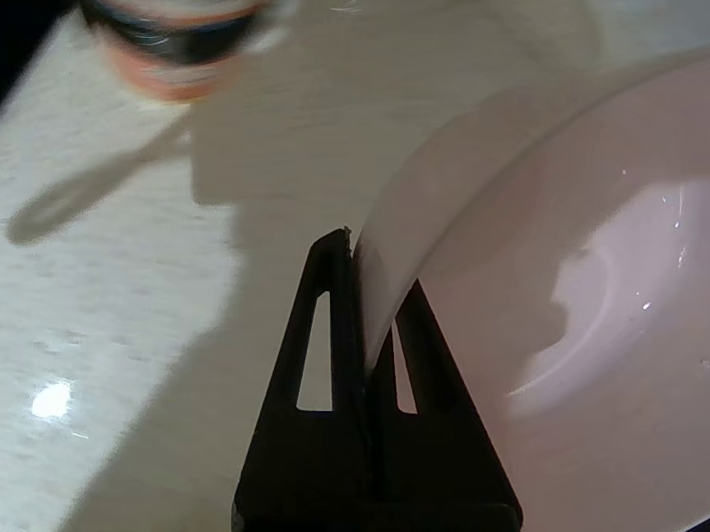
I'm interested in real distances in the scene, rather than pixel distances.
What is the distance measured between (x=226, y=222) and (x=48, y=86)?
0.094 m

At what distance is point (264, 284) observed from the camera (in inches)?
10.08

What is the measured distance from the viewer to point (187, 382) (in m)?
0.250

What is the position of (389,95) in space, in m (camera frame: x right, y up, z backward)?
(0.016, 0.083, -0.265)

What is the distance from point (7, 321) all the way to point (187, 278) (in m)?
0.082

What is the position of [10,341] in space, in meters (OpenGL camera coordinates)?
(-0.155, -0.034, -0.224)

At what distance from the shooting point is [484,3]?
274mm

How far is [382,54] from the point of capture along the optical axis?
0.857 ft

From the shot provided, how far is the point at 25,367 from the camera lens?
8.96 inches

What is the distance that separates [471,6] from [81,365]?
0.840ft

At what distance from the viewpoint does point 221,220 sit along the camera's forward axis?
24.6 centimetres

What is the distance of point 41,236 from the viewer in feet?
0.732

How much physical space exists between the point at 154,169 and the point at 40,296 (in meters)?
0.077

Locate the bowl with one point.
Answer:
(633, 299)

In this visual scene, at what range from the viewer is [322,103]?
9.93 inches
